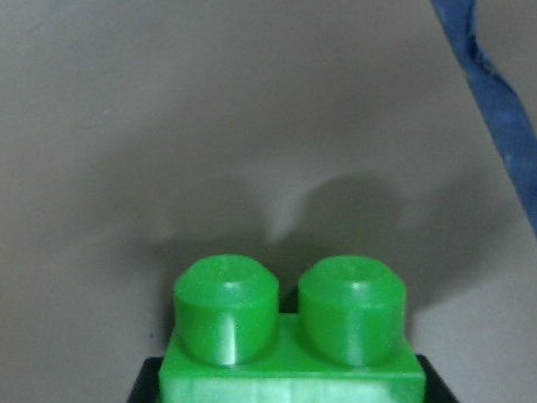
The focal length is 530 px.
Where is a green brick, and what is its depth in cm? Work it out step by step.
Location: (316, 385)
Endpoints: (165, 359), (415, 359)
Size in the image = 415 - 165 = 250 px
Actual size ≈ 6.2 cm
Depth = focal length * actual size / size in the image = 530 * 6.2 / 250 = 13.1 cm
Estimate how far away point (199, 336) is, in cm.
12.5
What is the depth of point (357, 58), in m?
0.14
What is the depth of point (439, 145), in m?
0.14
